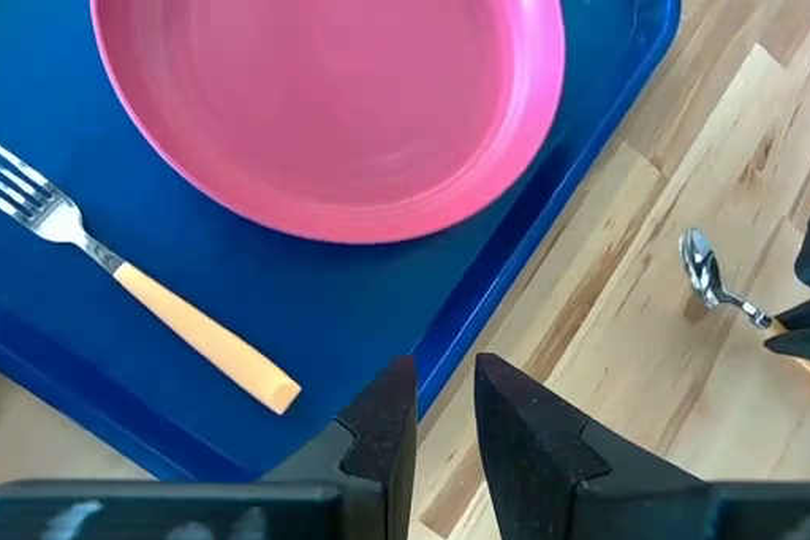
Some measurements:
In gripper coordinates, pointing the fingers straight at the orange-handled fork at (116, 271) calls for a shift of 15.6 centimeters left and 2.4 centimeters down.
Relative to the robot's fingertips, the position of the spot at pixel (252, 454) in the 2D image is lower.
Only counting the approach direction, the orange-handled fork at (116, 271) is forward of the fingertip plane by 14.7 centimeters.
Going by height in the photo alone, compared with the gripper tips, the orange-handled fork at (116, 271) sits higher.
